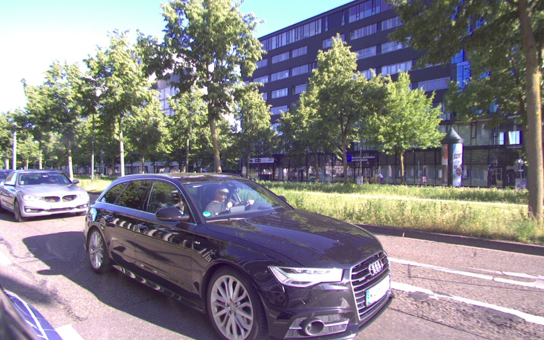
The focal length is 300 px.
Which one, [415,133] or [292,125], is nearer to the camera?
[415,133]

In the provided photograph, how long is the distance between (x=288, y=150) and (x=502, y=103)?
2456 centimetres

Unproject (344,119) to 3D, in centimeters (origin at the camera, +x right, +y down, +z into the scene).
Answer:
(559, -377, 2329)

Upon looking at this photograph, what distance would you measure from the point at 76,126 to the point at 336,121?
824 inches

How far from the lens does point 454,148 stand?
2484 cm

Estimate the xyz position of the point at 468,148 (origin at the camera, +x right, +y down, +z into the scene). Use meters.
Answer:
(24.48, -2.53, 37.51)

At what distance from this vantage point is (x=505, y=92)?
15106 mm

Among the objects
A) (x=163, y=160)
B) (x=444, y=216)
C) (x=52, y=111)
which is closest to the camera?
(x=444, y=216)

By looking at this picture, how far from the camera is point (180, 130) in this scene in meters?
33.9

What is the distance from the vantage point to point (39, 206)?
8697 millimetres

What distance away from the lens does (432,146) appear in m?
28.4

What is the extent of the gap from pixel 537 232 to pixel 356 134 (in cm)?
1589

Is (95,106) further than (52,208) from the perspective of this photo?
Yes

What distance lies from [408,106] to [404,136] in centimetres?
309

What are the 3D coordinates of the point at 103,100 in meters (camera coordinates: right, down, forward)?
(-10.51, -4.21, 18.96)

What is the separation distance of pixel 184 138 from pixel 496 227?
31297mm

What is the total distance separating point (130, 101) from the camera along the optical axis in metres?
17.6

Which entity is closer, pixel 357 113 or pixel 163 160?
pixel 357 113

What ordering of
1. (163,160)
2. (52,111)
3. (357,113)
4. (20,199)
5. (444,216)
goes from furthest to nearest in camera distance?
(163,160) → (52,111) → (357,113) → (20,199) → (444,216)

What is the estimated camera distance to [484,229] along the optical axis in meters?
6.14

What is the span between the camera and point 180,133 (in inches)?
1307

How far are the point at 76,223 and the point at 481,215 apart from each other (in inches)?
421

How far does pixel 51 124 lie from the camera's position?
25736mm
